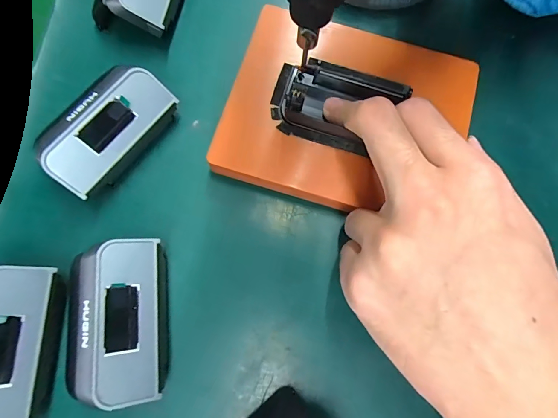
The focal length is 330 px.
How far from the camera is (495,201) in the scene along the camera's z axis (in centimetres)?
12.5

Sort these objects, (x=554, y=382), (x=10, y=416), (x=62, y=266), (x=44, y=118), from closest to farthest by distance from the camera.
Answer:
(x=554, y=382), (x=10, y=416), (x=62, y=266), (x=44, y=118)

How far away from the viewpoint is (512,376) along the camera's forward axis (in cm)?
11.5

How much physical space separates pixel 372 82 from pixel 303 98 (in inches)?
1.66

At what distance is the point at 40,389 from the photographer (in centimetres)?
16.6

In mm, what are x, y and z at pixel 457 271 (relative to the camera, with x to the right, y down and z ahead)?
(66, 23, 122)

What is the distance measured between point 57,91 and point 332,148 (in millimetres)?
172

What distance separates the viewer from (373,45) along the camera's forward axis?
20.7 cm

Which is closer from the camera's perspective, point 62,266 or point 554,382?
point 554,382

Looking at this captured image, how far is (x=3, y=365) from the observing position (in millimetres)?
150

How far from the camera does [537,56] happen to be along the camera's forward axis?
0.232 meters

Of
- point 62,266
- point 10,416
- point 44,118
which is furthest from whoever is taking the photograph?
point 44,118

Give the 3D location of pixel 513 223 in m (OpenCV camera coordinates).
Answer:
(0.088, 0.005, 0.124)

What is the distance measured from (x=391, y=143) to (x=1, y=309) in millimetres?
188

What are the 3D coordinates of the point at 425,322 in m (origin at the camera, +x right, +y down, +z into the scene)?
(0.055, 0.043, 0.125)

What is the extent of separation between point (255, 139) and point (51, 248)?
125 millimetres

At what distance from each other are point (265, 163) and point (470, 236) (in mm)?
105

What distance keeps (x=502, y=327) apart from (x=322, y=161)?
0.111 metres

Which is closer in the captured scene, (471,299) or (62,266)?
(471,299)

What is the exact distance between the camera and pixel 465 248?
0.123m

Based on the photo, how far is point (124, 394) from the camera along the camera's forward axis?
0.148 meters

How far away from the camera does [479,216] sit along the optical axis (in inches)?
4.89

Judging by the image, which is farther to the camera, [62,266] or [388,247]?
[62,266]
